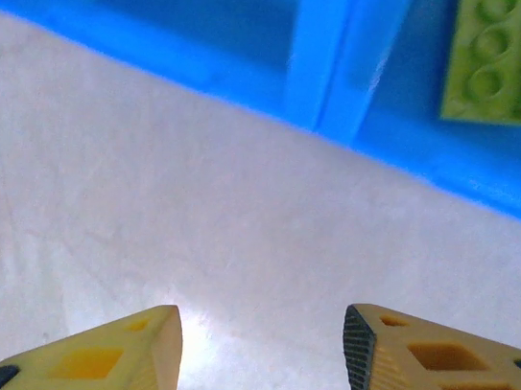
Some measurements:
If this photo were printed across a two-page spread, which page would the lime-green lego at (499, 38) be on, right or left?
right

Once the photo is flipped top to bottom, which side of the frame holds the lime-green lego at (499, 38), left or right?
right

